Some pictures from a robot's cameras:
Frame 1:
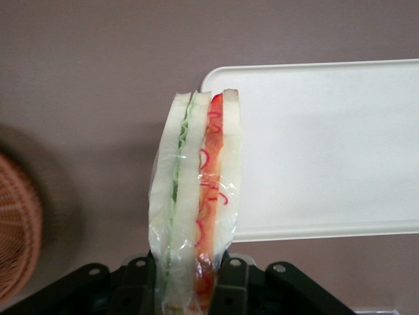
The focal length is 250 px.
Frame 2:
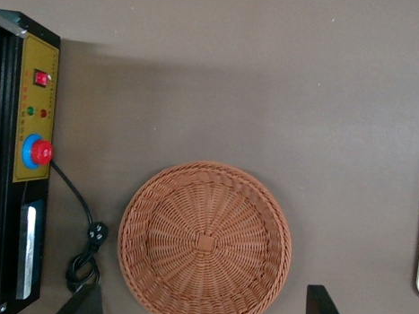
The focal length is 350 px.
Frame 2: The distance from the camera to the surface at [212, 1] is 62.9 centimetres.
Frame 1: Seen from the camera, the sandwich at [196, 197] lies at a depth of 13.3 centimetres.
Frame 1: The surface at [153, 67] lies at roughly 36.1 centimetres from the camera.
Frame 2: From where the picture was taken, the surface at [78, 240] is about 65.9 centimetres away.
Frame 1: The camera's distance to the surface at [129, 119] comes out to 37.6 centimetres.
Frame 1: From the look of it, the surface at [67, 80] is 36.4 centimetres from the camera.
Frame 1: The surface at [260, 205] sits 40.1 centimetres from the camera.
